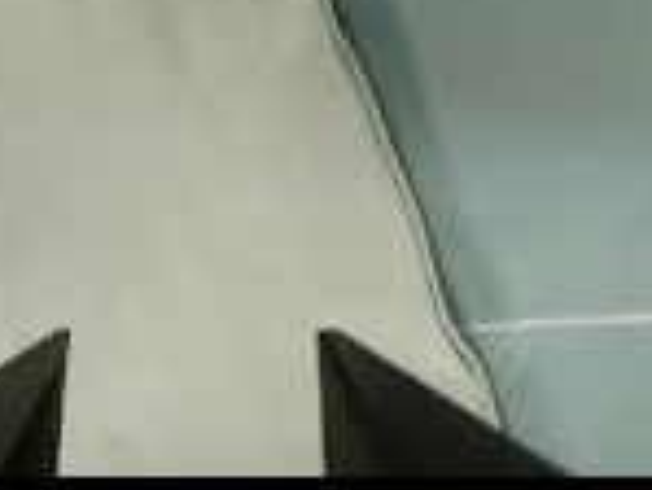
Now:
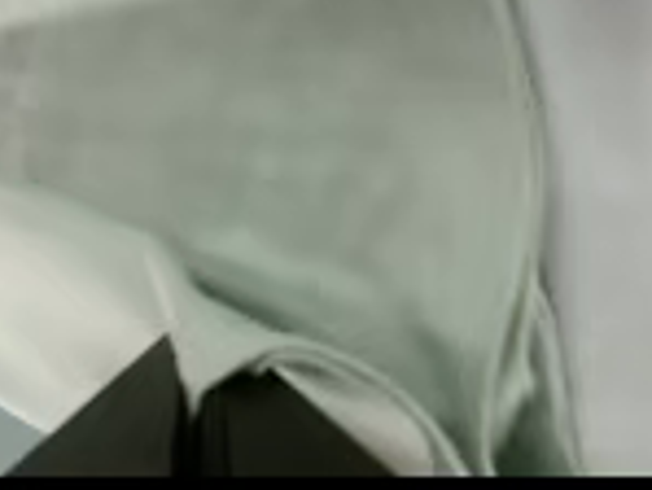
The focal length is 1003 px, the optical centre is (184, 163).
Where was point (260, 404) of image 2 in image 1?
on the gripper
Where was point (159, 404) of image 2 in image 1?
on the gripper
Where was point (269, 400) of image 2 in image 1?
on the gripper
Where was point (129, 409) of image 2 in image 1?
on the gripper
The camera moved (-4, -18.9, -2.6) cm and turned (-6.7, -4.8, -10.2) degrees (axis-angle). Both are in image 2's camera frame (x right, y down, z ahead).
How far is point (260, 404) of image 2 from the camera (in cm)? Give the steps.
In image 1: it moves with the camera, so can't triangulate
Depth by eye ≈ 15.6 cm
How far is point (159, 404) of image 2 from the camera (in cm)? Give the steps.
In image 1: it moves with the camera, so can't triangulate
Depth by eye ≈ 15.6 cm
